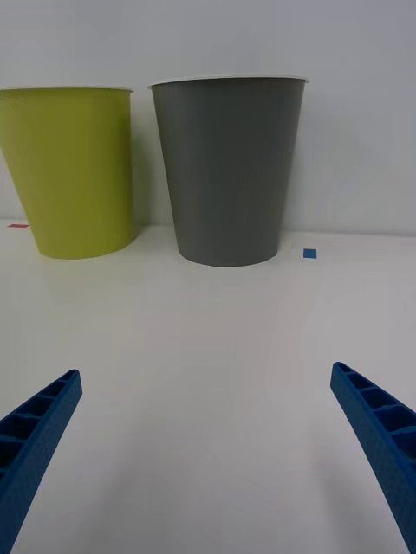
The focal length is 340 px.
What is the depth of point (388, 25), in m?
0.452
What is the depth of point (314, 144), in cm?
53.3
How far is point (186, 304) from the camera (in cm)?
37.8
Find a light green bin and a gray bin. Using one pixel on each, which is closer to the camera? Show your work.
Light green bin: at (71, 168), depth ≈ 45.0 cm
Gray bin: at (227, 160), depth ≈ 39.7 cm
Comparison: 39.7 < 45.0
Closer to the camera: gray bin
